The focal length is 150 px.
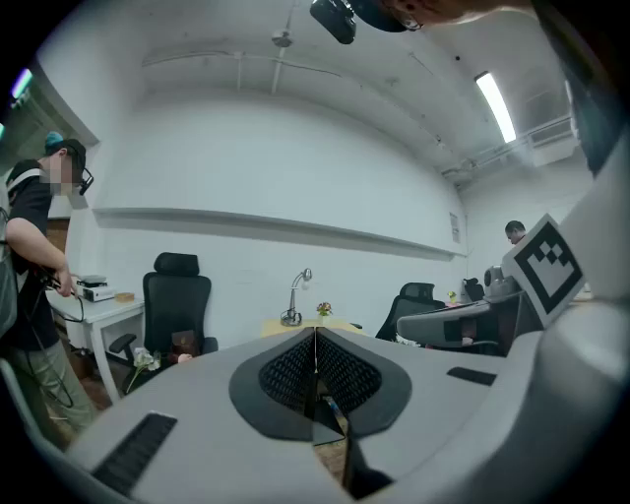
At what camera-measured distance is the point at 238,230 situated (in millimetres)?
1144

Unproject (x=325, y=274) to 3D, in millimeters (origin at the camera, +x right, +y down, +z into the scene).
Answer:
(105, 195, 1365)

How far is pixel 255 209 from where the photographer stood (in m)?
1.069

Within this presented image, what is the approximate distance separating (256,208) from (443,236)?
269.1cm

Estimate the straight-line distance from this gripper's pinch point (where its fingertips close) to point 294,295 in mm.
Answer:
928

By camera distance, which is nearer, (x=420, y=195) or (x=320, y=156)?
(x=320, y=156)

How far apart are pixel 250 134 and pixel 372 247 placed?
1.690 m

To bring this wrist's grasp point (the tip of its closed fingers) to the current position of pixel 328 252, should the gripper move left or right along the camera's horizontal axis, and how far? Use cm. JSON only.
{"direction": "right", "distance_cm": 12.6}

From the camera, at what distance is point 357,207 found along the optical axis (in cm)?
138.6

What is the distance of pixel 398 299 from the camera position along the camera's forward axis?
51.08 inches

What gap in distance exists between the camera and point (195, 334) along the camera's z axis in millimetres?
795

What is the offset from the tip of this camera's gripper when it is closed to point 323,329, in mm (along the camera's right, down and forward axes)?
(-1, 3, -8)

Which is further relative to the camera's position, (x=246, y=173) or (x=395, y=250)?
(x=395, y=250)

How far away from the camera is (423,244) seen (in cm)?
171.7

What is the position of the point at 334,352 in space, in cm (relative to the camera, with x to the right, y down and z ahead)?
(1.3, 6.3, 8.2)

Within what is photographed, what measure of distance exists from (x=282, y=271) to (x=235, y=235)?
485 millimetres

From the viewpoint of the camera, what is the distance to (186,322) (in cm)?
79.9

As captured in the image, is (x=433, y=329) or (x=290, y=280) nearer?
(x=433, y=329)

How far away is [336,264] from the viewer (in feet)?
4.627

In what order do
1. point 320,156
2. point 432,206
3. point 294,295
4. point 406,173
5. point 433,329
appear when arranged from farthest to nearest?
point 432,206, point 406,173, point 320,156, point 294,295, point 433,329

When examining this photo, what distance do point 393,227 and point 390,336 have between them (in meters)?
1.108

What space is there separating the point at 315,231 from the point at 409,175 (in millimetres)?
1692

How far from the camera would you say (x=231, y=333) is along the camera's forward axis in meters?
1.051

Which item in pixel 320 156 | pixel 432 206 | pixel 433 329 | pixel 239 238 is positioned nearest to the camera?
pixel 433 329

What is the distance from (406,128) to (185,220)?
293.5 cm

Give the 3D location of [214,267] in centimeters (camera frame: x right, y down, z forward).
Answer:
(-79.9, 11.2, 105.7)

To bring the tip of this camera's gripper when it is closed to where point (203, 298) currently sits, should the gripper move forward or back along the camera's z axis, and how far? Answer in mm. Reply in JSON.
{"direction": "forward", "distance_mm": 818}
